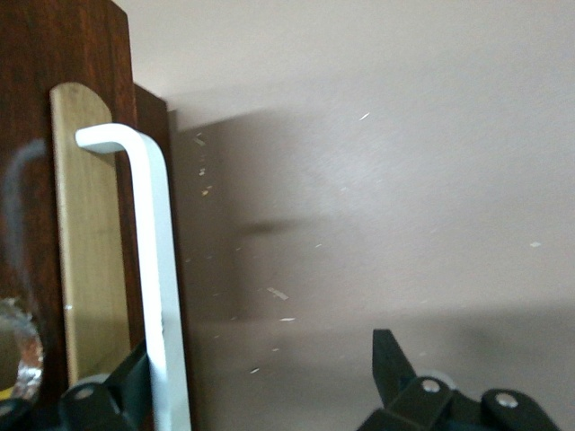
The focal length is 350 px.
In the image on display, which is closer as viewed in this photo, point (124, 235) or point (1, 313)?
point (1, 313)

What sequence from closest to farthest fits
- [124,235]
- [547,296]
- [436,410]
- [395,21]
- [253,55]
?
[436,410]
[124,235]
[547,296]
[395,21]
[253,55]

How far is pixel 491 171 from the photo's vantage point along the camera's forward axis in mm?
230

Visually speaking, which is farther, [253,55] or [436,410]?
[253,55]

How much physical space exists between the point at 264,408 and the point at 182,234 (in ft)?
0.505

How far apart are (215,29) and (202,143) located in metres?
0.099

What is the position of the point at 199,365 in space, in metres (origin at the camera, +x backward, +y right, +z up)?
(-0.287, -0.075, -0.121)

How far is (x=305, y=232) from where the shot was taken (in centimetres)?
26.5

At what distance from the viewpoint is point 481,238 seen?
231mm

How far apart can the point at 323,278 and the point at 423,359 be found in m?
0.146

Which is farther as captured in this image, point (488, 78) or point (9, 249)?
point (488, 78)

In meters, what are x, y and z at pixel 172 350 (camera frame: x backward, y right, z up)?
(-0.134, -0.046, -0.051)

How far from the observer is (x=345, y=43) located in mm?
262

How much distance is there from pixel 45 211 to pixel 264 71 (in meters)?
0.199

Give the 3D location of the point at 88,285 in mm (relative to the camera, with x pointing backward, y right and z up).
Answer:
(-147, -86, -28)

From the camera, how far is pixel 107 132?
14.4 centimetres

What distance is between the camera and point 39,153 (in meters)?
0.140

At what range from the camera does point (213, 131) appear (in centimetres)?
29.1

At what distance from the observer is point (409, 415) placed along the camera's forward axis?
8.6cm

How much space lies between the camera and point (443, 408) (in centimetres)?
9.2

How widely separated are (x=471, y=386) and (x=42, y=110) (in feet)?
0.934

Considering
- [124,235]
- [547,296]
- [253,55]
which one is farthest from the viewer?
[253,55]

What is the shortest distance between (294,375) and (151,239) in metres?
0.182
